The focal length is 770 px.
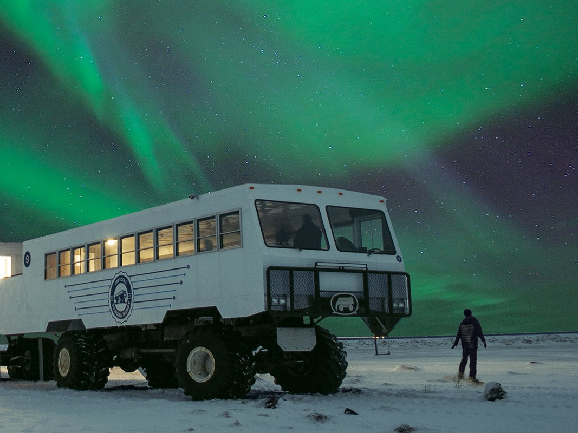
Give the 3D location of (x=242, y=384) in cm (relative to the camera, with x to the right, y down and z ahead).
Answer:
(-82, 300, 1378)

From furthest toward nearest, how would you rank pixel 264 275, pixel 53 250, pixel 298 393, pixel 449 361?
1. pixel 449 361
2. pixel 53 250
3. pixel 298 393
4. pixel 264 275

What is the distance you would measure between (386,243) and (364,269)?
105 centimetres

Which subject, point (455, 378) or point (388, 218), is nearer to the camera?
point (388, 218)

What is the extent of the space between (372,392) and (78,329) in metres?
7.35

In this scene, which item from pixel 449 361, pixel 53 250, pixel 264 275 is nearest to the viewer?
pixel 264 275

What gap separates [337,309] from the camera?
14.0 meters

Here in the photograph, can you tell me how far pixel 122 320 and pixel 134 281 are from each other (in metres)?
0.99

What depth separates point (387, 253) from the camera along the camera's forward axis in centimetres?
1538

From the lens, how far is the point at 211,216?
14624 millimetres

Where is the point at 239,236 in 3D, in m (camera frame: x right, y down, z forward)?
(-0.89, 0.36, 13.97)

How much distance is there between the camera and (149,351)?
54.2ft

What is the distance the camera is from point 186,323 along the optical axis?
15.7 meters

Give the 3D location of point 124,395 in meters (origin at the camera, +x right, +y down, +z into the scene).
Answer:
(-3.51, 3.83, 16.49)

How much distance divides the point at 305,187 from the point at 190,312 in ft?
11.0

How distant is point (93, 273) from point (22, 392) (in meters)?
3.17

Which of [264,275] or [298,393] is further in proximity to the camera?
[298,393]

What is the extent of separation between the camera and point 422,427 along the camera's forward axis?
10429 mm

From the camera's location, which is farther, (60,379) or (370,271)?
(60,379)

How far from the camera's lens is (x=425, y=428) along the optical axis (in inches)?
410

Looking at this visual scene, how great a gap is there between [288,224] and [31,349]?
11.4m

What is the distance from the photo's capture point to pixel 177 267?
15349 millimetres

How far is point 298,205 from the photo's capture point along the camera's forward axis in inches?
578
